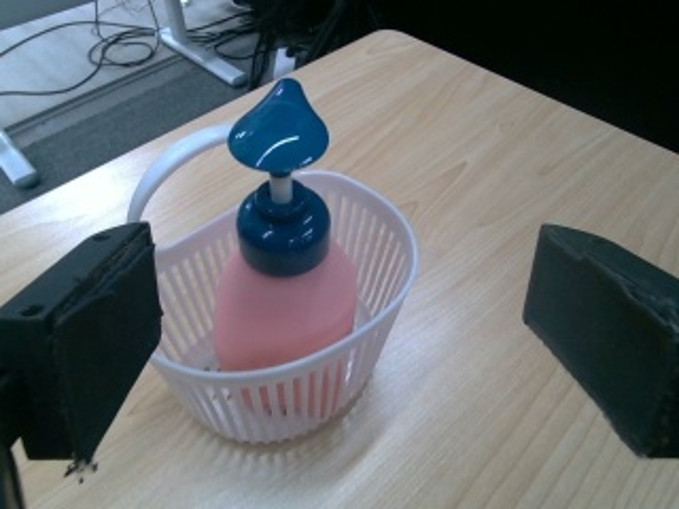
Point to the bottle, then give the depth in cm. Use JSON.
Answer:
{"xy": [283, 304], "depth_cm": 18.5}

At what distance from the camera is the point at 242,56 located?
172.3cm

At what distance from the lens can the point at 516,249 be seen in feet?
1.14

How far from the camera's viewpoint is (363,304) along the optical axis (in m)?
0.29

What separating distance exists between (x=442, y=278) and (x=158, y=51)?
1.80 m

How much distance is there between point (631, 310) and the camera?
7.7 centimetres

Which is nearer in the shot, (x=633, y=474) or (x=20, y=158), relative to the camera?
(x=633, y=474)

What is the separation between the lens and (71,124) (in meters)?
1.46

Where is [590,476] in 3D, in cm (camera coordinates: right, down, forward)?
(13.3, 11.8, 25.0)

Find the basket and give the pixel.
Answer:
[374, 308]

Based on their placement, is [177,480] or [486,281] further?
[486,281]

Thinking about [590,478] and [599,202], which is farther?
[599,202]

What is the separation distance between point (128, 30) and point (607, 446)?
2.14m

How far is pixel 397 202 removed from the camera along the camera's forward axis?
373mm

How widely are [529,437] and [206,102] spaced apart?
1.54 m

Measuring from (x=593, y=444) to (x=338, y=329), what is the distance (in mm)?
169

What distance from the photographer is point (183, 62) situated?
5.575ft

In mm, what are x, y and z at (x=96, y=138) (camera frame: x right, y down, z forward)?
(-771, -367, 1416)

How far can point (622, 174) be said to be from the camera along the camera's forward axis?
1.329ft
